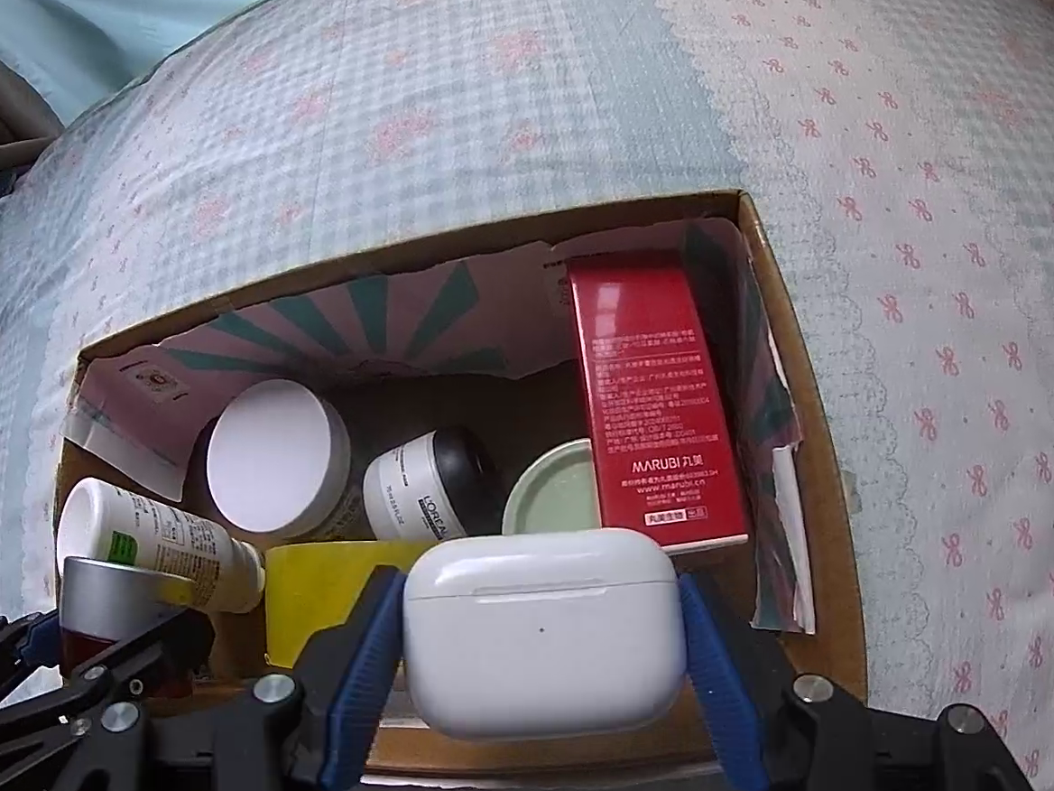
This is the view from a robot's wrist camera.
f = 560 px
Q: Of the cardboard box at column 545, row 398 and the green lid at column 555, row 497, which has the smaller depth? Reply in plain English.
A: Of the green lid at column 555, row 497 and the cardboard box at column 545, row 398, the one nearer the lens is the green lid.
